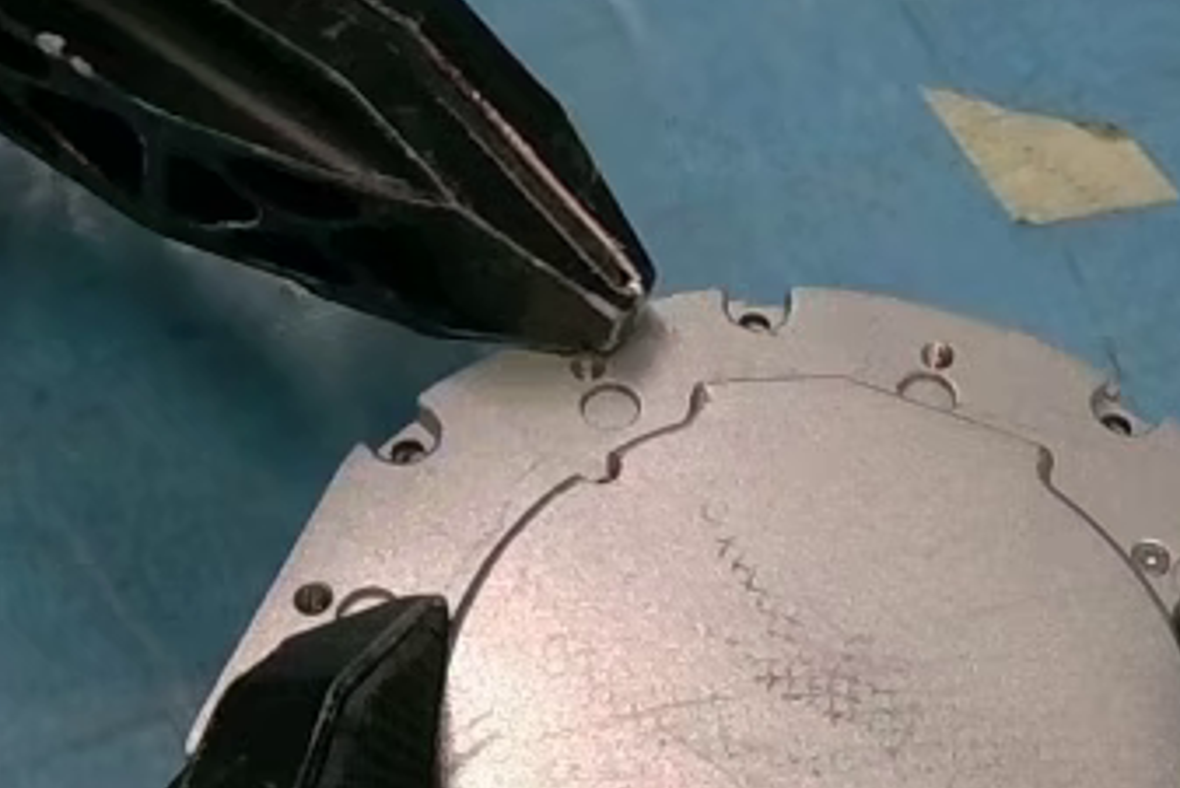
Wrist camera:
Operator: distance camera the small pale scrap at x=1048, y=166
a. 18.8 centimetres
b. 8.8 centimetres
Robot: a.
